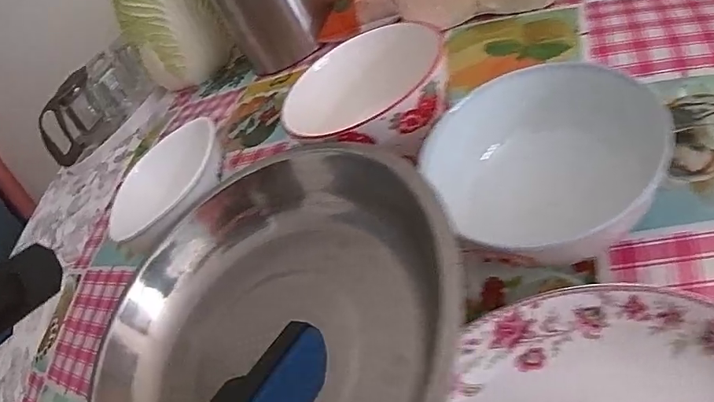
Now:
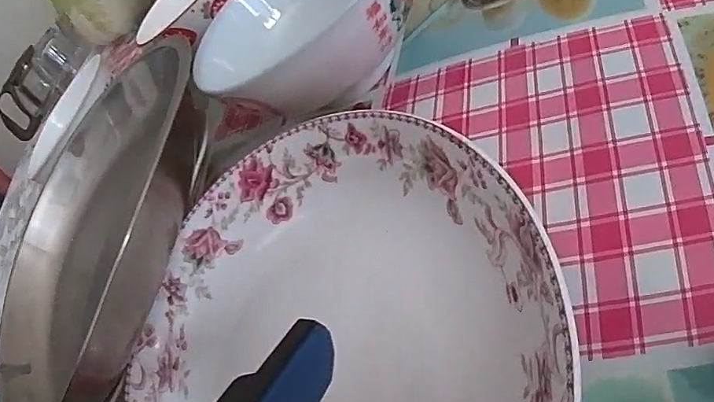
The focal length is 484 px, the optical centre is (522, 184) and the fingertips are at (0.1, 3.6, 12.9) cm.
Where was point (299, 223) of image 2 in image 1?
[551, 373]
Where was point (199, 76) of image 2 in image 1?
[446, 218]
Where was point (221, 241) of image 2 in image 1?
[459, 383]
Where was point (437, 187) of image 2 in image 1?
[711, 355]
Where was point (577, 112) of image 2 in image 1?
out of view
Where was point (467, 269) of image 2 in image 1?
out of view
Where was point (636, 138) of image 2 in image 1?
out of view
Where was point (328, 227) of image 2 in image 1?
[583, 379]
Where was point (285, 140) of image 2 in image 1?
[557, 299]
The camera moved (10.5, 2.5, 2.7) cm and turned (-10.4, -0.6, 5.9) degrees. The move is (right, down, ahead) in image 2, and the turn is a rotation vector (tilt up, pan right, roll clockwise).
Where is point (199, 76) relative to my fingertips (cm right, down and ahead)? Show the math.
Same point in image 1: (446, 218)
Lens distortion: too large to triangulate
Estimated depth ≈ 16.7 cm
Right of the camera ≈ -13.6 cm
Down from the camera ≈ -4.5 cm
From the fingertips = (right, down, depth) − fingertips = (-13.6, -4.5, 16.7) − (0.1, 3.6, 12.9) = (-13.7, -8.1, 3.8) cm
Would the fingertips close on that exact spot? no
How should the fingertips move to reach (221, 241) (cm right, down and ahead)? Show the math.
Same point in image 1: (459, 383)
Lens distortion: too large to triangulate
Estimated depth ≈ 16.8 cm
Right of the camera ≈ -12.2 cm
Down from the camera ≈ 2.3 cm
From the fingertips = (right, down, depth) − fingertips = (-12.2, 2.3, 16.8) − (0.1, 3.6, 12.9) = (-12.3, -1.3, 3.9) cm
Would the fingertips close on that exact spot? no
